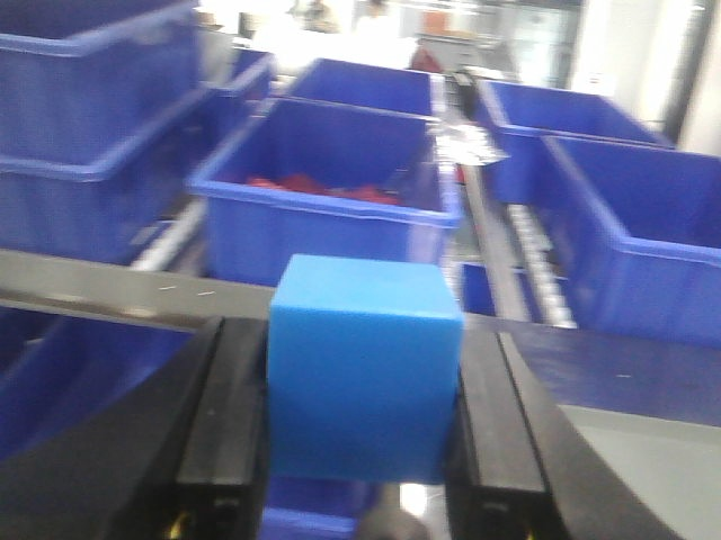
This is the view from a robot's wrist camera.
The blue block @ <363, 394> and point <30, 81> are 739 millimeters apart.
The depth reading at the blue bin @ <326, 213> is 718 millimeters.
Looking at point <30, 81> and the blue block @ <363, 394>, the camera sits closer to the blue block @ <363, 394>.
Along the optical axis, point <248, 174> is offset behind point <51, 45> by 303 millimeters.
